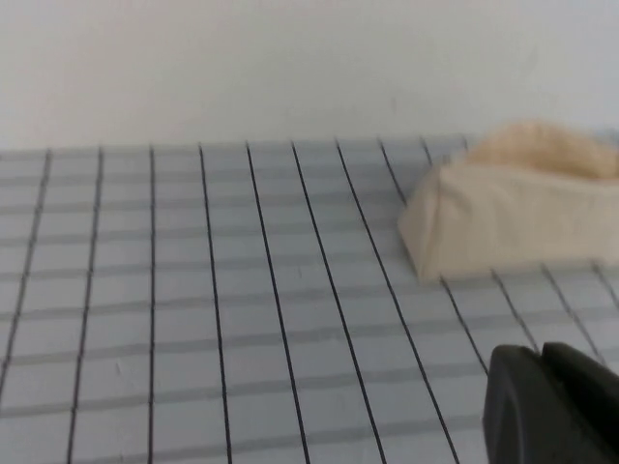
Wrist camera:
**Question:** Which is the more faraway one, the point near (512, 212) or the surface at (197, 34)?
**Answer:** surface at (197, 34)

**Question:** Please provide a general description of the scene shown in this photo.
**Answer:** A grey surface marked with a grid of dark and pale lines fills most of the view, with a plain pale area behind it. A beige, open-topped object rests on the surface at the upper right. Part of a black gripper is visible in the lower right corner.

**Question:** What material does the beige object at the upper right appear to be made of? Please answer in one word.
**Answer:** Fabric

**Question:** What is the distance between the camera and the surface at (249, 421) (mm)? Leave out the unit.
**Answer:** 365

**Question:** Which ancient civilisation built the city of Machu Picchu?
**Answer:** Machu Picchu was built by the Inca civilisation.

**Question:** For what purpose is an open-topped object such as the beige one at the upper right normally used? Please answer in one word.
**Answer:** Storage

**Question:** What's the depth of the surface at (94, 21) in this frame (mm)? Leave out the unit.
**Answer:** 495

